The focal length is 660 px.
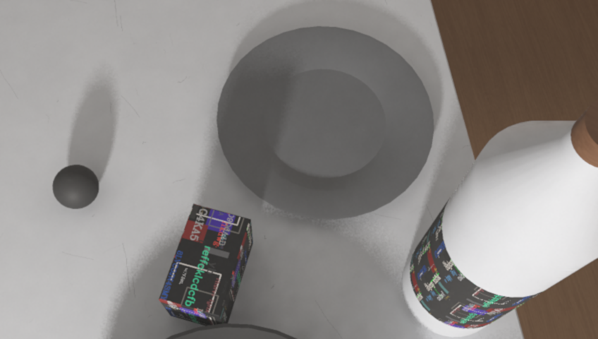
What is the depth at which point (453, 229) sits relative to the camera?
0.417m

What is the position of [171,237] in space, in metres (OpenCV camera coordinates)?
(-0.115, 0.062, 0.595)

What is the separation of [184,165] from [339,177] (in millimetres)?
147

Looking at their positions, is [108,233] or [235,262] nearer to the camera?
[235,262]

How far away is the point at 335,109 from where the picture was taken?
2.129ft

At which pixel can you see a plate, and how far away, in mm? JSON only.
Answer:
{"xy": [325, 122], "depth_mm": 643}

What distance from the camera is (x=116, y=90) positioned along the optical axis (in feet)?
2.143

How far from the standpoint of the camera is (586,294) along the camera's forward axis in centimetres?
130.3

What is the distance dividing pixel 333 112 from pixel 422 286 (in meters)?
0.207

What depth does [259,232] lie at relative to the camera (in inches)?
23.60

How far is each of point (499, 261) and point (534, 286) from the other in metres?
0.038

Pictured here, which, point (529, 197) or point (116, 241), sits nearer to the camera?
point (529, 197)

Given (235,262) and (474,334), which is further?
(474,334)

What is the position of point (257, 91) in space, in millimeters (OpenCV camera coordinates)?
(-41, -77, 648)

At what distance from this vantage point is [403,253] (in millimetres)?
597

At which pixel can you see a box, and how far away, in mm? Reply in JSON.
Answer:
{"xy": [207, 267], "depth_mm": 518}

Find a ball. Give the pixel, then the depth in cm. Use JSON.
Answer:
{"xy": [75, 186], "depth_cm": 57.1}

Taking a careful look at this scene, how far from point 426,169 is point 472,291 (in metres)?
0.208

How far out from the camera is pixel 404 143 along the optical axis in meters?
0.629

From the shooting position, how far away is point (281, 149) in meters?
0.629
